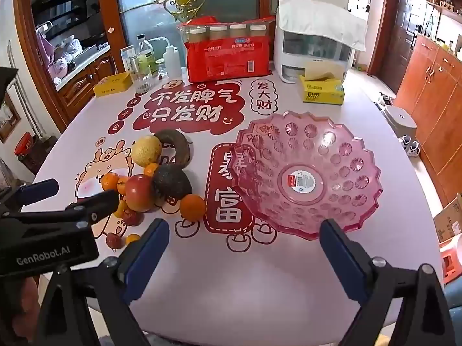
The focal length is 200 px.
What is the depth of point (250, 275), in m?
0.27
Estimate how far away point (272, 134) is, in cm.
40.0
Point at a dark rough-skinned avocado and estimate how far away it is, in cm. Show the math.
Position in the image: (170, 181)
Endpoints: (172, 163), (172, 197)
Size in pixels = 197 - 163 = 34 px
True size ~ 6.1 cm
Distance from the camera = focal length * true size / size in pixels = 200 * 6.1 / 34 = 35.9 cm
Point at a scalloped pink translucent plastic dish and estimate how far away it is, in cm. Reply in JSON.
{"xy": [300, 170], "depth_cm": 38.6}
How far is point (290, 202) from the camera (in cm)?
34.1
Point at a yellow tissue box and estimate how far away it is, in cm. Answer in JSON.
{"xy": [328, 90], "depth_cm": 51.5}
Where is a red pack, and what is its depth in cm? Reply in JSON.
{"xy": [240, 57], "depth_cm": 59.0}
